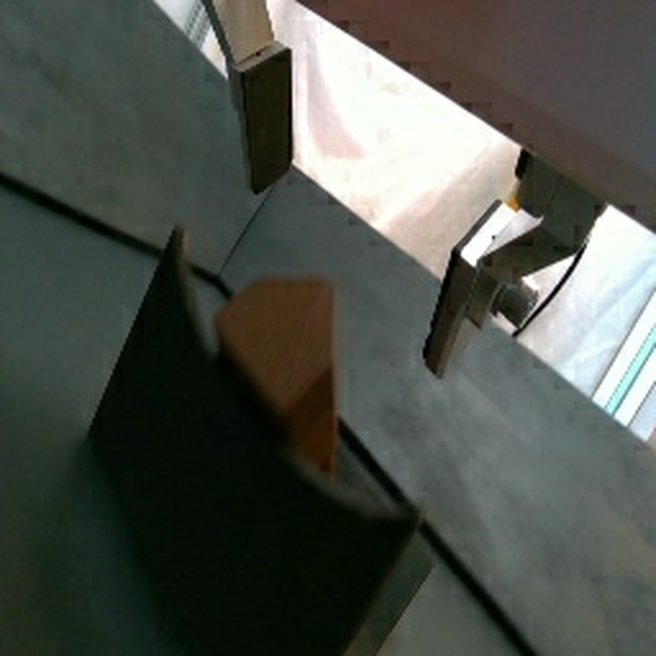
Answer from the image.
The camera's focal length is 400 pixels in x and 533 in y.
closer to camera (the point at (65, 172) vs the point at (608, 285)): The point at (65, 172)
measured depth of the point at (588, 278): 50.0 cm
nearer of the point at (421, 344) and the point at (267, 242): The point at (421, 344)
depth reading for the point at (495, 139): 58.6 cm
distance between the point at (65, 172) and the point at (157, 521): 27.4 cm
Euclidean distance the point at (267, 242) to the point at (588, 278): 40.3 cm
